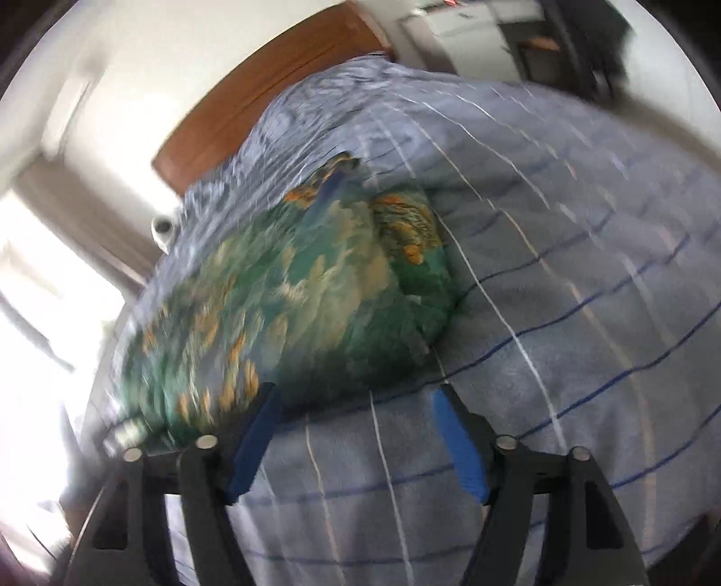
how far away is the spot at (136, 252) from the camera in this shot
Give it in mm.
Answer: Close to 1930 millimeters.
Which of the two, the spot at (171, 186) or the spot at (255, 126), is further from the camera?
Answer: The spot at (171, 186), I'd say.
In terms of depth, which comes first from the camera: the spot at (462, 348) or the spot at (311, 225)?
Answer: The spot at (462, 348) sits closer.
